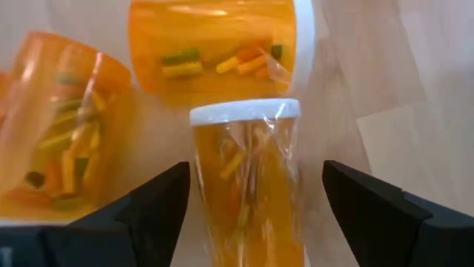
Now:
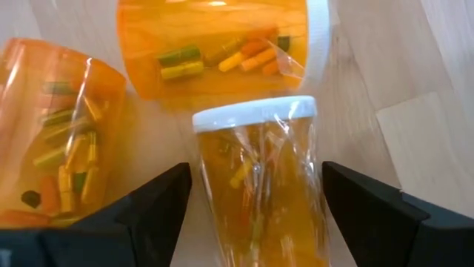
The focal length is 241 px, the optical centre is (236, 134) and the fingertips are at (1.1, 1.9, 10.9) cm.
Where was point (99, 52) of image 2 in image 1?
[109, 48]
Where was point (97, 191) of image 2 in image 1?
[97, 176]
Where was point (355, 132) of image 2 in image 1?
[337, 135]
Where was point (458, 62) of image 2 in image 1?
[434, 78]
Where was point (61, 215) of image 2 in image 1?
[63, 196]
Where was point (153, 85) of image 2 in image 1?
[156, 81]
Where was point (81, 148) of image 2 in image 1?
[85, 136]
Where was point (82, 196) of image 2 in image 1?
[83, 180]
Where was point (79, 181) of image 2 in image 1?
[81, 165]
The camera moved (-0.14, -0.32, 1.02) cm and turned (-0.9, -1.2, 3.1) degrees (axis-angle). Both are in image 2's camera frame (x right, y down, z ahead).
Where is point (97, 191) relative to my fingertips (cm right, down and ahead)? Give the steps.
In image 1: (97, 176)
Lens distortion: small, but the parallax is too slight for a reliable depth
Estimated depth ≈ 9.3 cm
Right of the camera = (x - centre x) · depth / focal length = (97 - 236) · 9.3 / 241 = -5.4 cm
Down from the camera = (y - centre y) · depth / focal length = (191 - 134) · 9.3 / 241 = 2.2 cm
Offset = (right, down, depth) - fingertips = (-5.4, 2.2, 9.3) - (1.1, 1.9, 10.9) = (-6.5, 0.3, -1.6) cm
Would the fingertips close on that exact spot? no
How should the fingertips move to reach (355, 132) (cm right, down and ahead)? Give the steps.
In image 1: (337, 135)
Lens distortion: small, but the parallax is too slight for a reliable depth
Estimated depth ≈ 11.7 cm
Right of the camera = (x - centre x) · depth / focal length = (355 - 236) · 11.7 / 241 = 5.8 cm
Down from the camera = (y - centre y) · depth / focal length = (132 - 134) · 11.7 / 241 = -0.1 cm
Offset = (right, down, depth) - fingertips = (5.8, -0.1, 11.7) - (1.1, 1.9, 10.9) = (4.7, -2.0, 0.8) cm
Would the fingertips close on that exact spot? maybe
